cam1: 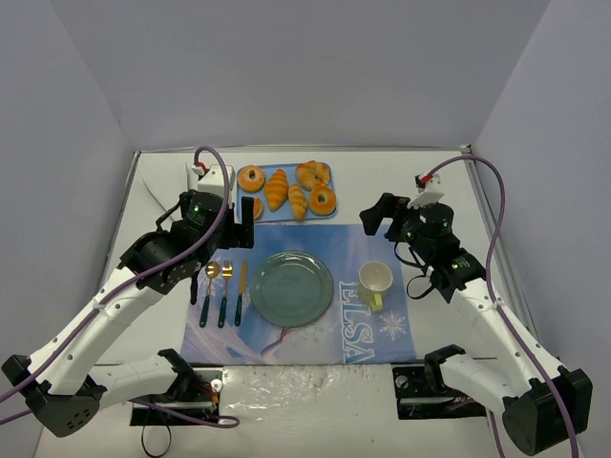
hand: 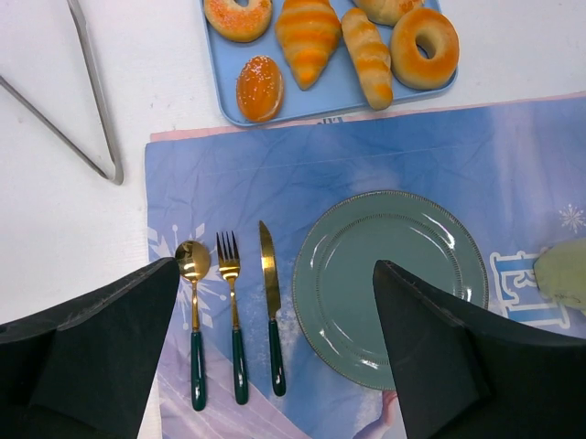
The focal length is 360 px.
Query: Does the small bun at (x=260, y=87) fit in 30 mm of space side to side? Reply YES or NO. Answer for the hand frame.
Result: NO.
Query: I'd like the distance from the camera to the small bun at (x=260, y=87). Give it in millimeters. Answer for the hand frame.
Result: 404
